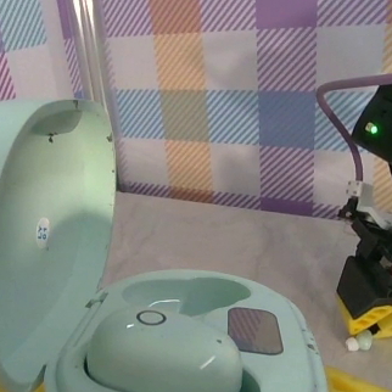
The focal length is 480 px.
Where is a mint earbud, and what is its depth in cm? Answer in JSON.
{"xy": [164, 368], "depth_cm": 7.0}
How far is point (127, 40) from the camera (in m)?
0.797
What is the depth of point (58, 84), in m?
0.792
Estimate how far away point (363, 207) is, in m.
0.460
